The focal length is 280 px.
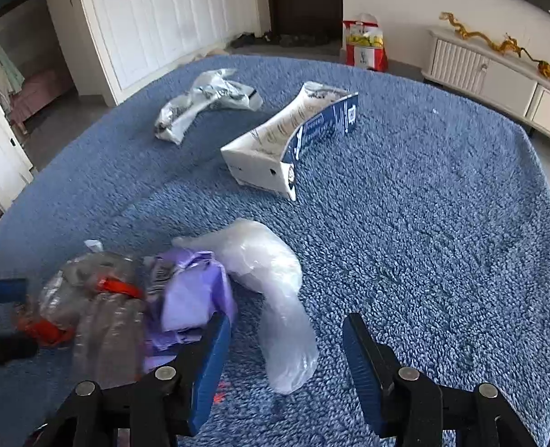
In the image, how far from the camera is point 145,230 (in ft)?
0.63

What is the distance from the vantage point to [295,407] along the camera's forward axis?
11.0 cm

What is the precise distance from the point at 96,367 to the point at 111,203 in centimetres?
16.7

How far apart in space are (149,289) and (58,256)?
14.8 cm

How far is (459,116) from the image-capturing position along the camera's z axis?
259 millimetres

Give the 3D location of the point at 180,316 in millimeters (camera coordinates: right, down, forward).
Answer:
(-37, 35, 100)

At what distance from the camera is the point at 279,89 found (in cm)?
31.6

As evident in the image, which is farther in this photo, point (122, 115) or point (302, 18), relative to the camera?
point (302, 18)

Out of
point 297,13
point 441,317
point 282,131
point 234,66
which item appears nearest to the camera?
point 441,317

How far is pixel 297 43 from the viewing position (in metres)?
1.97

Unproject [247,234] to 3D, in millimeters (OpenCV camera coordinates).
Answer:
(-13, 6, 139)

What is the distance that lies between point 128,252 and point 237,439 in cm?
14.1

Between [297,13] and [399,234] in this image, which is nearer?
[399,234]

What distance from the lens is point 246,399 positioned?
115mm

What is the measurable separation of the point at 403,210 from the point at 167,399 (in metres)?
0.18

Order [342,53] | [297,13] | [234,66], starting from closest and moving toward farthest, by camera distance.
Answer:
[234,66]
[342,53]
[297,13]

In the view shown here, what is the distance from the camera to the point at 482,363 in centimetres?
10.7

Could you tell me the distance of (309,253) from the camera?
165mm

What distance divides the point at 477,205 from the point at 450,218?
0.109ft

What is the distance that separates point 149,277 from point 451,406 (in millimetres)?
131

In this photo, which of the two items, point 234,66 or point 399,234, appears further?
point 234,66

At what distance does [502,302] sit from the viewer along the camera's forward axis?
0.13 meters

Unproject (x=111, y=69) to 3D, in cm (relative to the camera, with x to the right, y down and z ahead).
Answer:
(-110.4, -106.2, 144.8)
